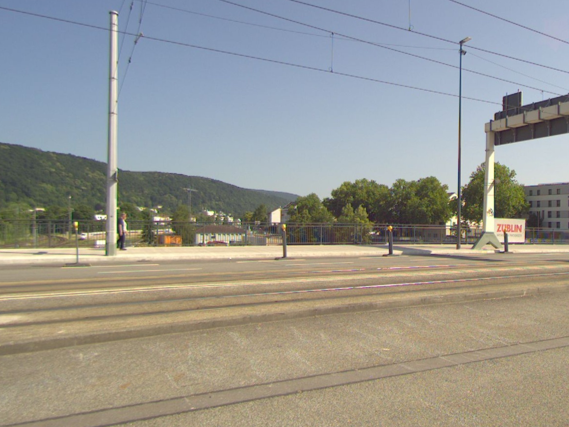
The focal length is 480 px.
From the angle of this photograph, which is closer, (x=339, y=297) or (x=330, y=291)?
(x=339, y=297)

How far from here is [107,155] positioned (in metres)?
21.2

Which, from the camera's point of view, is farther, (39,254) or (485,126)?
(485,126)

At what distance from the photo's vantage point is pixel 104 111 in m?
21.2

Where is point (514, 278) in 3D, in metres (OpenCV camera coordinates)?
(4.92, 1.33, 9.72)

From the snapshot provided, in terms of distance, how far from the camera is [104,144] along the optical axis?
70.1ft

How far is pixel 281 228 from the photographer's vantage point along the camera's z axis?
69.5 ft

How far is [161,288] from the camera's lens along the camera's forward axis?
8595 mm

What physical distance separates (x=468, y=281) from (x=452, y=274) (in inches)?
52.7

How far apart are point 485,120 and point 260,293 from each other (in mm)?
25548

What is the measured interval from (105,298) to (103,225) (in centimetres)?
1872

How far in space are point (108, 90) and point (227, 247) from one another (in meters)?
8.19

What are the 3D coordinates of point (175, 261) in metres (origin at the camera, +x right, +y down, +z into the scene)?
(-3.70, 1.61, 17.64)

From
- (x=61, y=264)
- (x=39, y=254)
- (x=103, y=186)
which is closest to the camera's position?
(x=61, y=264)

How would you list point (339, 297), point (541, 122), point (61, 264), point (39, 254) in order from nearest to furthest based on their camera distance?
point (339, 297) → point (61, 264) → point (39, 254) → point (541, 122)

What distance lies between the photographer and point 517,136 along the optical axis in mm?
27313

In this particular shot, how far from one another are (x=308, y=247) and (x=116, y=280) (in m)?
14.8

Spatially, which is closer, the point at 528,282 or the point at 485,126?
the point at 528,282

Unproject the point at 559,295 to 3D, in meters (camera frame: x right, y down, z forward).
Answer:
(5.05, 1.45, 8.21)

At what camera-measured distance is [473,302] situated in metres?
7.54

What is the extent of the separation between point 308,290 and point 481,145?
80.8 feet

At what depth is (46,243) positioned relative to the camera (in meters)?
24.6

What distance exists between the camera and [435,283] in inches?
344
